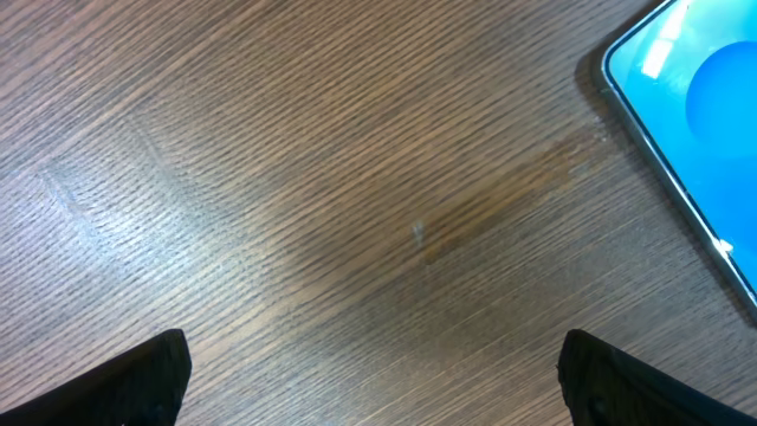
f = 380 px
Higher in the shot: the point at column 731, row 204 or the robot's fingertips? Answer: The point at column 731, row 204.
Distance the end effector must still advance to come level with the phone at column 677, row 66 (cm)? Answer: Approximately 7.9 centimeters.
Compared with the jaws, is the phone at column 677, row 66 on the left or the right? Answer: Right.
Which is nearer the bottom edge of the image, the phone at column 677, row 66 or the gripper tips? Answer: The gripper tips.
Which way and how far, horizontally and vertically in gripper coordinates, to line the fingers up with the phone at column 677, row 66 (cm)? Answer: 11.1 centimeters right, then 5.9 centimeters up.
